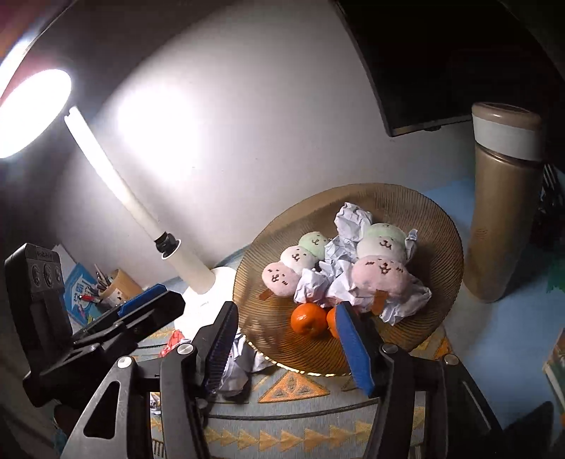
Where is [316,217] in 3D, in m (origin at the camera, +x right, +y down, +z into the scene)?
(0.051, -0.053, 0.348)

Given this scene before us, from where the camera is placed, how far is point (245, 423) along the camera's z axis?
0.642ft

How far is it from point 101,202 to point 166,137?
0.738 ft

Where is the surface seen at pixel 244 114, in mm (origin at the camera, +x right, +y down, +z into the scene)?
(-58, -195, 266)

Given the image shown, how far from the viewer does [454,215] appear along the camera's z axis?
0.273m

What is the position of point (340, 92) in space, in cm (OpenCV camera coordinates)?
(8.0, -22.6, 24.5)

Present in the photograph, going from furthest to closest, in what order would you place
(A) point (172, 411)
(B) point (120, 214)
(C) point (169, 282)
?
(C) point (169, 282) → (B) point (120, 214) → (A) point (172, 411)

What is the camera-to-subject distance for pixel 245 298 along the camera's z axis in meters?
0.263

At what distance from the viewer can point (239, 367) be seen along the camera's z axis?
230 millimetres

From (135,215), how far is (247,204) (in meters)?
0.189

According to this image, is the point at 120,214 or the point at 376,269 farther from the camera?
the point at 120,214

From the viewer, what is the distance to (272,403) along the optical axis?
0.206 meters

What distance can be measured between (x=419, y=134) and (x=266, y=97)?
25.3 centimetres

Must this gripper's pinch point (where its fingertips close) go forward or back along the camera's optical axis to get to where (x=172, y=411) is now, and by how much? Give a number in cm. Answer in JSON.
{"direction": "back", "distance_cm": 8.6}

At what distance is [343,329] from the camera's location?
9.7 centimetres

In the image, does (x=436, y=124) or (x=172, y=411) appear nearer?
(x=172, y=411)

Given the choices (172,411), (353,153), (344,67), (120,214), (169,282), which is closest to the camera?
(172,411)

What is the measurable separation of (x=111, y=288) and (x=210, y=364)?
0.494 meters

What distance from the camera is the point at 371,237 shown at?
8.48 inches

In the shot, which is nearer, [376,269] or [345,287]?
[376,269]

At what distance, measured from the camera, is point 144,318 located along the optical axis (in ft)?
0.356

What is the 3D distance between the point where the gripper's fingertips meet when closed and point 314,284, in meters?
0.114

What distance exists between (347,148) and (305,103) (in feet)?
0.312

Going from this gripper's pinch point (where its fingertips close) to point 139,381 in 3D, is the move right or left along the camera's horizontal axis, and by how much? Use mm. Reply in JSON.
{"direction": "left", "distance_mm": 54}

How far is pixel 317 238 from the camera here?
0.314 meters

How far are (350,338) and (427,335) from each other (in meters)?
0.098

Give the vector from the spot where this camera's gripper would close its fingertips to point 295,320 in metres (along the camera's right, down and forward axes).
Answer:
(0.011, 0.041, 0.101)
